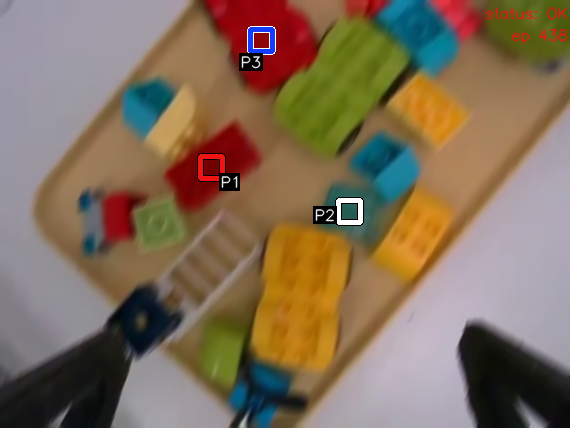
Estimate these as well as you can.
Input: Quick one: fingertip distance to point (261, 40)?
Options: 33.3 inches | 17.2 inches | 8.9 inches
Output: 8.9 inches
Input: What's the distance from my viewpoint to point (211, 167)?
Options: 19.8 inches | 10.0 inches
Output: 10.0 inches
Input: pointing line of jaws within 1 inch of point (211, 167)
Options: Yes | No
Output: No
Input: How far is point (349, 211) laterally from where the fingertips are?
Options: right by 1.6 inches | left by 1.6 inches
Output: right by 1.6 inches
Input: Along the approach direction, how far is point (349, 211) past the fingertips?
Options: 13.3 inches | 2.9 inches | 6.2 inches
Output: 6.2 inches
